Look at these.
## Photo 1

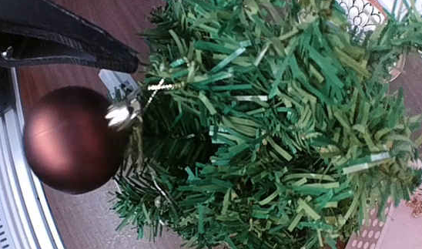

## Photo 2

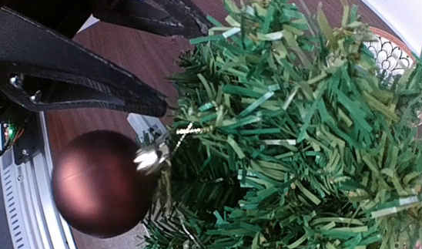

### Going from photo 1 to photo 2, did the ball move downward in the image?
yes

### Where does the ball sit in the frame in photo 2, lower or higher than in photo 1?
lower

